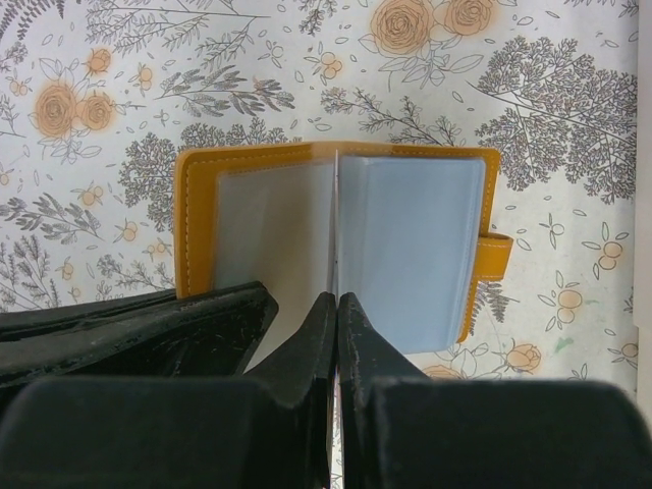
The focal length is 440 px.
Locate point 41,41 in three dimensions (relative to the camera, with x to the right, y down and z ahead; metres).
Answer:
(-0.230, -0.164, 0.362)

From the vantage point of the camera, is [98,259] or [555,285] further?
[98,259]

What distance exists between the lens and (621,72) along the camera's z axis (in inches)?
9.55

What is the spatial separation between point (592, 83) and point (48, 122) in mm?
394

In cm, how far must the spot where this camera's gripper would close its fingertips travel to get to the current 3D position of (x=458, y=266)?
6.3

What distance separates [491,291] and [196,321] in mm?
194

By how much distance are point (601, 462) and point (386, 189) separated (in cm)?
14.4

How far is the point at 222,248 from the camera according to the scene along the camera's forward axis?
0.143 metres

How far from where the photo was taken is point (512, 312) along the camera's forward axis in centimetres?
26.2

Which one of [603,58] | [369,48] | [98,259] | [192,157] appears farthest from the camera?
[98,259]

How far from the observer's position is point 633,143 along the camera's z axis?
24.2 cm

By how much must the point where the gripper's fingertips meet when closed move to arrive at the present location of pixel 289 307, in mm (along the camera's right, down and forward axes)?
(-18, 4, 21)

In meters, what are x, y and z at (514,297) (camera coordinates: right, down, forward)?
(0.114, 0.032, 0.262)

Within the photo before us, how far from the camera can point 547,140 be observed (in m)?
0.255

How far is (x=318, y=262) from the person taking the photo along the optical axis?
173 mm

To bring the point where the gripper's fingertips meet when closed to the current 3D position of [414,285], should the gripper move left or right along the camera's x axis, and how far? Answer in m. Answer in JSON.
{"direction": "right", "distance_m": 0.033}

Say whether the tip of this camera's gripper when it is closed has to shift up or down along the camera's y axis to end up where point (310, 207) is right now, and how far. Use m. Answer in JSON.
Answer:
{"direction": "up", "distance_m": 0.034}

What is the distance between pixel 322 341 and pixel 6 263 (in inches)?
15.31

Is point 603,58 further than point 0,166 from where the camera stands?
No

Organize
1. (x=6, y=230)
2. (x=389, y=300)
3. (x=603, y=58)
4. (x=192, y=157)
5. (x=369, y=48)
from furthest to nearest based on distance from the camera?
(x=6, y=230), (x=369, y=48), (x=603, y=58), (x=389, y=300), (x=192, y=157)

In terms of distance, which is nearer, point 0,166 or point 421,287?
point 421,287

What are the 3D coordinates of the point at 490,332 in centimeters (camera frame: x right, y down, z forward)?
(10.1, 5.4, 26.6)

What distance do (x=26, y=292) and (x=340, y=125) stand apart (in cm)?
29.7

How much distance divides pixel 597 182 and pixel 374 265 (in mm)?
160

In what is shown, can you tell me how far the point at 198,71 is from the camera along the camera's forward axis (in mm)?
320

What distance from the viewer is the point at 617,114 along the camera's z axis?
244 mm

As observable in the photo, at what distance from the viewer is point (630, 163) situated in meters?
0.242
